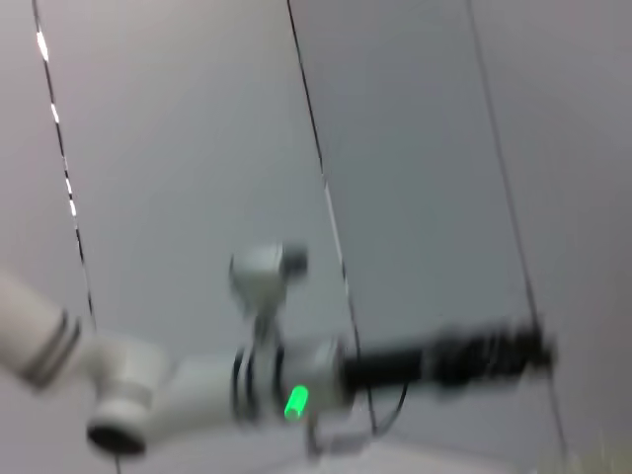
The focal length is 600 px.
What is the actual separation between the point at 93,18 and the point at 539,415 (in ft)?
2.652

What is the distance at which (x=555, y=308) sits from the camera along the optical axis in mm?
639

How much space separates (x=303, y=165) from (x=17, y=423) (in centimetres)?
55.6

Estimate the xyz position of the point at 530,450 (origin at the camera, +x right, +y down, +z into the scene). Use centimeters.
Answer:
(24.1, 24.6, 69.9)

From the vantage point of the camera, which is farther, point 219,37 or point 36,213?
point 219,37

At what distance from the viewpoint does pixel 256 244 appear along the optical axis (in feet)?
3.107

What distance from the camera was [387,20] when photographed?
81.0 cm

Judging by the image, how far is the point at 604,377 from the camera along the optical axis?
598 millimetres

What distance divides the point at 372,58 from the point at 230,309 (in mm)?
427

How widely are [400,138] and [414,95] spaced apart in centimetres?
6.4

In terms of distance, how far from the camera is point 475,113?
696 mm

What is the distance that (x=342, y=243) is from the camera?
996 mm

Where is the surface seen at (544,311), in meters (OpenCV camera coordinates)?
(0.240, 0.079, 0.651)

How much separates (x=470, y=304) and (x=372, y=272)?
21.1cm

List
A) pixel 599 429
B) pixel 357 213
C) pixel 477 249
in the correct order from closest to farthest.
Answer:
pixel 599 429
pixel 477 249
pixel 357 213

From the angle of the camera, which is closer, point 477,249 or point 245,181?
point 477,249

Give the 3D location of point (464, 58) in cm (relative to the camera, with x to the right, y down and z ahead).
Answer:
(16.5, -20.9, 69.9)

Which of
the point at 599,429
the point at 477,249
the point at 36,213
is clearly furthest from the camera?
the point at 36,213

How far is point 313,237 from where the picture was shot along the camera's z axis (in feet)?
3.246

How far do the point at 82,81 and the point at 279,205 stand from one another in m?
0.342

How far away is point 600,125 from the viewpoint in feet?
1.845

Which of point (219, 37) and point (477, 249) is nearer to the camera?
point (477, 249)

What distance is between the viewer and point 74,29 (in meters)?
0.874
